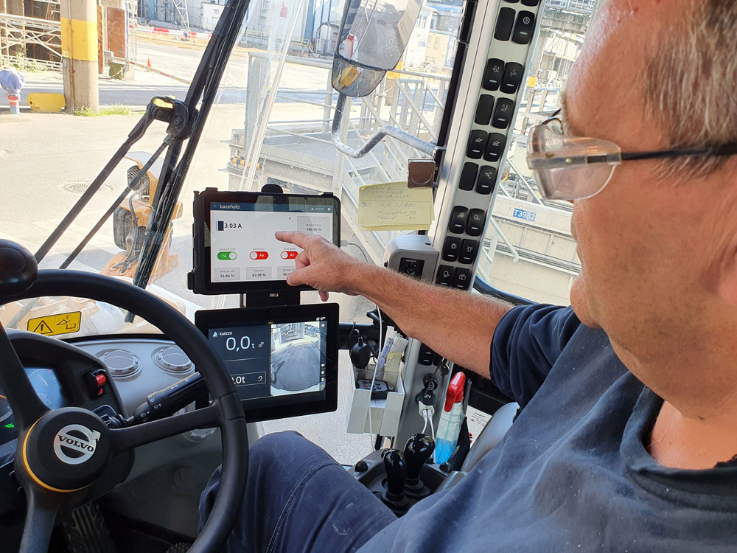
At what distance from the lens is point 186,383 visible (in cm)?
116

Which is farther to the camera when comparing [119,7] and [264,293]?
[264,293]

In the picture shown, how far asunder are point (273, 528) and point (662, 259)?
0.95m

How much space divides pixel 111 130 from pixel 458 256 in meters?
0.96

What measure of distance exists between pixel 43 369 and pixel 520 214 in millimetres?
1293

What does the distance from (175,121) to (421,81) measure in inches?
27.1

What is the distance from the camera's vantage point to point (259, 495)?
3.95 ft

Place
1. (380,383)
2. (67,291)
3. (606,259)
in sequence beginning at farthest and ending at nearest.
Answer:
(380,383)
(67,291)
(606,259)

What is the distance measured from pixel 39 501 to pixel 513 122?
134 centimetres

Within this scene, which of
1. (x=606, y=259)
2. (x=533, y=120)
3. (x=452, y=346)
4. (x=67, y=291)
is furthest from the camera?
(x=533, y=120)

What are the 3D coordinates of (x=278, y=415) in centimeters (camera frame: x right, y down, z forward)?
(-22, 35, 139)

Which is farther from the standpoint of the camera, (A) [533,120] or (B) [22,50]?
(A) [533,120]

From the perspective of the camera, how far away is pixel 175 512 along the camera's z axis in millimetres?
1490

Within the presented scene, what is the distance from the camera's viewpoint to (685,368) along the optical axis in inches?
22.5

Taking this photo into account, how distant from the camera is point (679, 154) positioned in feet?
1.63

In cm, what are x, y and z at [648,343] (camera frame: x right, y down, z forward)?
(30, 7, 59)

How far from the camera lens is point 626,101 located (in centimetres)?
53

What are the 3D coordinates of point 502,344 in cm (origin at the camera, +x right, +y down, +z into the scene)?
(28, 14, 116)

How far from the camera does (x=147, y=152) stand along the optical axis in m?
1.18

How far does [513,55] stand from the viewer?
1.41 m

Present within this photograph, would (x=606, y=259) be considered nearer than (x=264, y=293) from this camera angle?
Yes

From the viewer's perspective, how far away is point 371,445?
2092 mm

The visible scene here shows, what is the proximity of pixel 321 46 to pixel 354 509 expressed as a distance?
1081 millimetres
